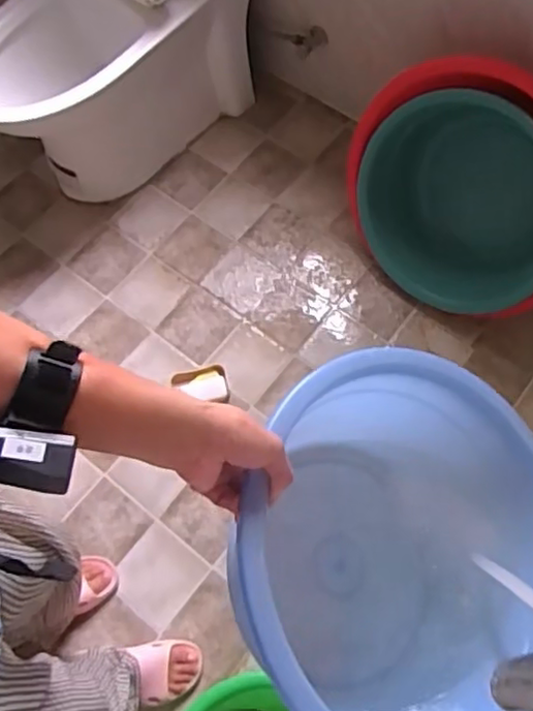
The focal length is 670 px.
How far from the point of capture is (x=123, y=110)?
1616 mm

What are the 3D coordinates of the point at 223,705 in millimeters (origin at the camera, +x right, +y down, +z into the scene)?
(-69, 611, 1212)

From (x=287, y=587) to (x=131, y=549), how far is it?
715 millimetres

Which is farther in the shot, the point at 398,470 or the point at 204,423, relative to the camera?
the point at 398,470

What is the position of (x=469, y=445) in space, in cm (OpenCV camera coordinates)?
(22.3, 9.6, 71.4)

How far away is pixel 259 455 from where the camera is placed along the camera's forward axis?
50.4 cm

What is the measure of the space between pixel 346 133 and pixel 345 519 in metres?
1.277

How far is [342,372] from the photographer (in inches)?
24.08

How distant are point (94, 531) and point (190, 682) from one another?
0.340 meters

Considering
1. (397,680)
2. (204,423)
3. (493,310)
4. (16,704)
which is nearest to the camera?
(204,423)

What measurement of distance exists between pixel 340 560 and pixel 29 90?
44.77 inches

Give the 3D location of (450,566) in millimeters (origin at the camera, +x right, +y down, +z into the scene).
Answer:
(197, 220, 700)

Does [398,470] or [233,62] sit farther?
[233,62]

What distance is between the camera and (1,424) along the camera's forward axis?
0.432m

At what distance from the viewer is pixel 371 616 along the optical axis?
0.699m

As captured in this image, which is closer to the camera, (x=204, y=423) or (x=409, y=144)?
(x=204, y=423)

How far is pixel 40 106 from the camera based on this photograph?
134.6cm

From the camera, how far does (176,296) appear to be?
62.61 inches

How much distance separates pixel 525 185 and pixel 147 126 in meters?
0.919

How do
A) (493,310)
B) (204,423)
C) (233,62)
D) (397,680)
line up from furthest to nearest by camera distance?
(233,62), (493,310), (397,680), (204,423)

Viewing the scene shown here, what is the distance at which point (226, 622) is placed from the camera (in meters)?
1.304

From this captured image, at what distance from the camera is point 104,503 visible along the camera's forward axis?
1.407m

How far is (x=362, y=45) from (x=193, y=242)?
621 mm
